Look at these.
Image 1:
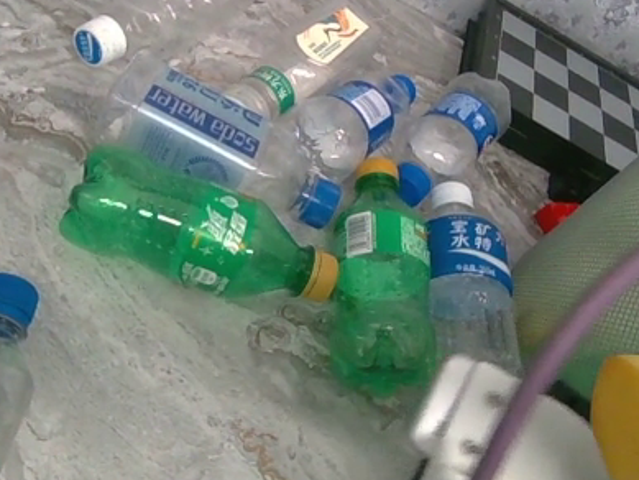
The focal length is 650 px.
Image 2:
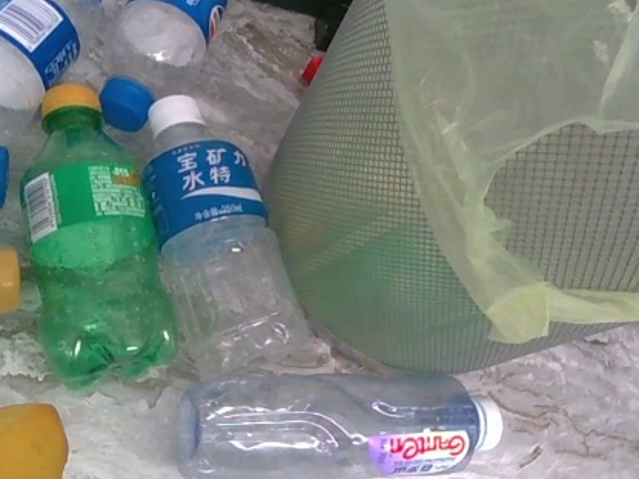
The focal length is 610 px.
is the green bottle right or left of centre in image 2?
left
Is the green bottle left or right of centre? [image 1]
left
